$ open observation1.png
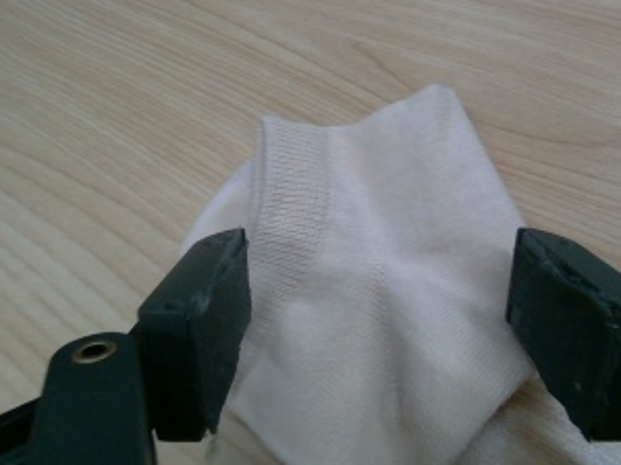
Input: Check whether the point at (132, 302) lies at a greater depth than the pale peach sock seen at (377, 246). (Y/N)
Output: Y
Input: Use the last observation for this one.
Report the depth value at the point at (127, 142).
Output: roughly 16.9 cm
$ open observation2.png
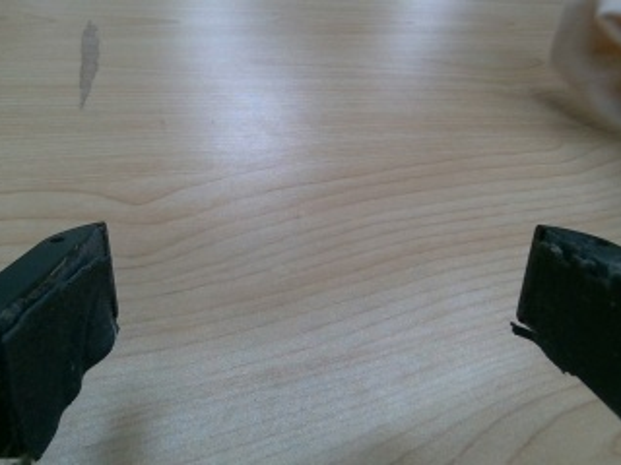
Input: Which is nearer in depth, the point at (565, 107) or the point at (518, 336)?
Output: the point at (518, 336)
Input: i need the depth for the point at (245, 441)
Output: roughly 10.8 cm
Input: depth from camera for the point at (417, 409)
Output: roughly 12.3 cm
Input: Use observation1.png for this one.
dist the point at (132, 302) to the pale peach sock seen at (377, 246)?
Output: roughly 7.9 cm
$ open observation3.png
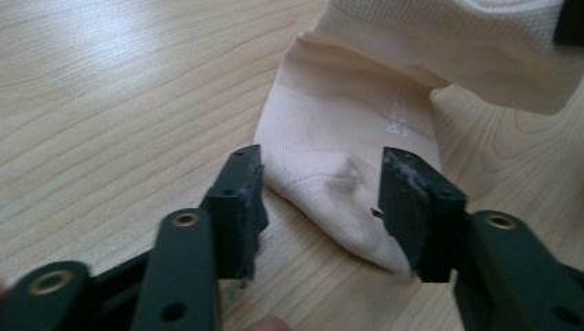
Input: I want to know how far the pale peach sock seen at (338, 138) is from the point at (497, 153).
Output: roughly 9.3 cm
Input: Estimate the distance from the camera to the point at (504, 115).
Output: roughly 16.9 cm
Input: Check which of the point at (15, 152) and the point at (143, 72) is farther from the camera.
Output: the point at (143, 72)
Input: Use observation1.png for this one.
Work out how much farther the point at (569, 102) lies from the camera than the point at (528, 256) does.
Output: roughly 5.7 cm
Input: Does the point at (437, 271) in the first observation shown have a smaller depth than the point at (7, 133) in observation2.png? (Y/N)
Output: Y
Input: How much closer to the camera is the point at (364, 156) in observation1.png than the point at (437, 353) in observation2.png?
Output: 2.4 cm
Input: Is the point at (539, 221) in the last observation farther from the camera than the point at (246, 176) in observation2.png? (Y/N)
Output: N
